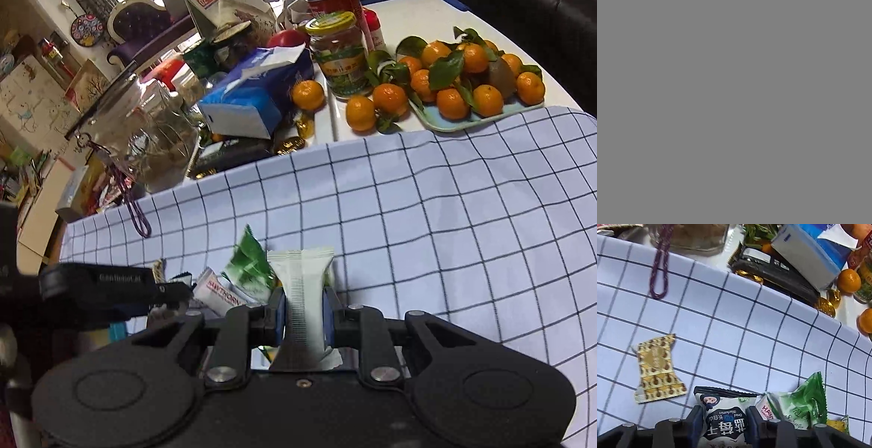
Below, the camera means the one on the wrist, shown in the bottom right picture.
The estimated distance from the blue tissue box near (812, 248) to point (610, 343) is 282 millimeters.
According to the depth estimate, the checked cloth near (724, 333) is 249 millimeters from the camera.
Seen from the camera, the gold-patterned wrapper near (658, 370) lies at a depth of 196 millimeters.
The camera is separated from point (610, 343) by 214 millimeters.
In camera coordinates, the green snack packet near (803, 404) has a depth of 207 millimeters.
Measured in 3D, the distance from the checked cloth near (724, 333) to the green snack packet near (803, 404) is 120 millimeters.
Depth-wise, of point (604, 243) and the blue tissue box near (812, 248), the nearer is point (604, 243).
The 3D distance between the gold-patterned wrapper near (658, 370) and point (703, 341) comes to 65 millimeters.
